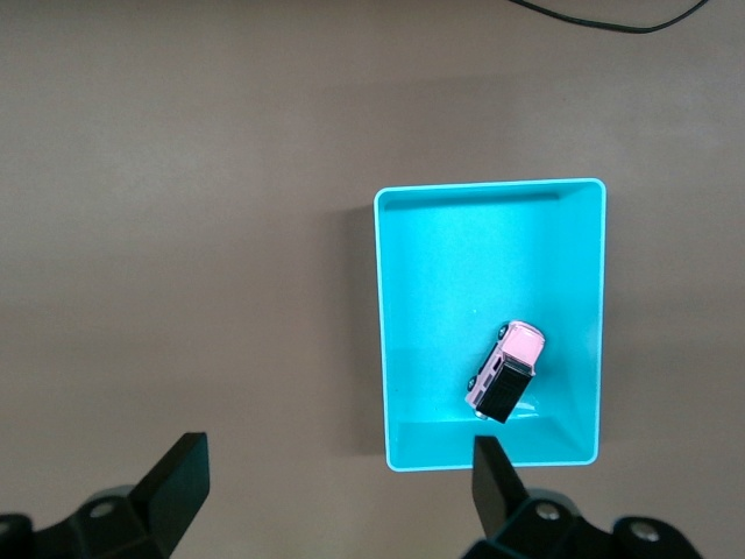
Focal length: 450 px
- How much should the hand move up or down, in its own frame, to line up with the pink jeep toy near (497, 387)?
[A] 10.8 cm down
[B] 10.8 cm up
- A
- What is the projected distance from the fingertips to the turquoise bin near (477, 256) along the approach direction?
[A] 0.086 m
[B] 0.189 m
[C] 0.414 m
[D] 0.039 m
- C
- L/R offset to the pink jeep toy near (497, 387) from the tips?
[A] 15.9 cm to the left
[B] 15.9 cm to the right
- B
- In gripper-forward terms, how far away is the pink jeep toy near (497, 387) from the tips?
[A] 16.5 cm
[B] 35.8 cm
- B
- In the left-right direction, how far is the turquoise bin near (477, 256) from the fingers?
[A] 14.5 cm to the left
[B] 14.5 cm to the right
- B
